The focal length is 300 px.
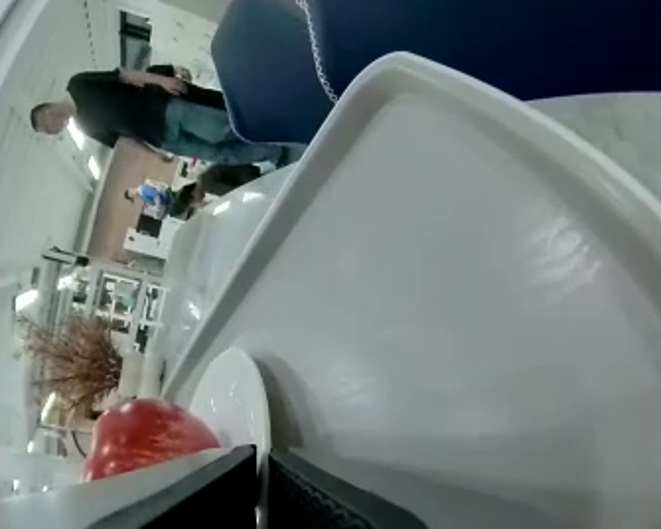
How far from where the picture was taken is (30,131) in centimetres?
223.8

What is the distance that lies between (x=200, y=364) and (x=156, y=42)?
4341 millimetres

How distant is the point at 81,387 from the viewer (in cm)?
36.9

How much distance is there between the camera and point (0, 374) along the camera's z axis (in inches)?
52.58

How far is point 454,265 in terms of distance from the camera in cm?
8.3

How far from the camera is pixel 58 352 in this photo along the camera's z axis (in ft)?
1.111

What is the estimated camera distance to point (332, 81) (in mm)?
364

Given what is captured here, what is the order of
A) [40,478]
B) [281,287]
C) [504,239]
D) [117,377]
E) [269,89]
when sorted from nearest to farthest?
[504,239] < [281,287] < [117,377] < [269,89] < [40,478]

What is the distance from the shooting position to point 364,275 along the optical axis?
11.2 centimetres

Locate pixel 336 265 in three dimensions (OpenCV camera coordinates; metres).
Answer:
(0.003, 0.000, 0.126)

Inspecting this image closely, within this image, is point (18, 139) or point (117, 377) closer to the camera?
point (117, 377)

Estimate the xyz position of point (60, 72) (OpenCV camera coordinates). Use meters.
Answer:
(-3.101, -2.550, 2.452)

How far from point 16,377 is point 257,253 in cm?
283.5

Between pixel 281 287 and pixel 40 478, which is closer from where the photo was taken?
pixel 281 287

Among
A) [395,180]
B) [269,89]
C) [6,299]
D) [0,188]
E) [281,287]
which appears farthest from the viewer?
[6,299]

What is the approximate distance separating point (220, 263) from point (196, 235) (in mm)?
207

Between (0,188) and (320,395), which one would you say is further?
(0,188)

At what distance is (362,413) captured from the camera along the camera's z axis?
0.308 ft

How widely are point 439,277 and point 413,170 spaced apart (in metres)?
0.038

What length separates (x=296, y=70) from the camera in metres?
0.462

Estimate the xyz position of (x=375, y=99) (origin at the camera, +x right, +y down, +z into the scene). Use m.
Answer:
(0.020, -0.068, 0.120)

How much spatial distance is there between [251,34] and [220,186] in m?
1.908

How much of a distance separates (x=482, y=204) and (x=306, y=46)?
1.508ft
